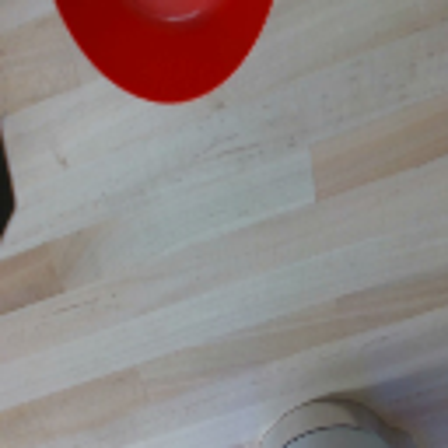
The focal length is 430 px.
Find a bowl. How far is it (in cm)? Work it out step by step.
Position in the image: (166, 43)
Edge pixels: (82, 50), (250, 50)
Size in the image = 250 - 82 = 168 px
Real size: about 8.7 cm
Depth = focal length * real size / size in the image = 430 * 8.7 / 168 = 22.3 cm
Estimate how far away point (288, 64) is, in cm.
26.3
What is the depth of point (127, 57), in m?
0.23
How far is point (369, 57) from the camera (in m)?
0.26
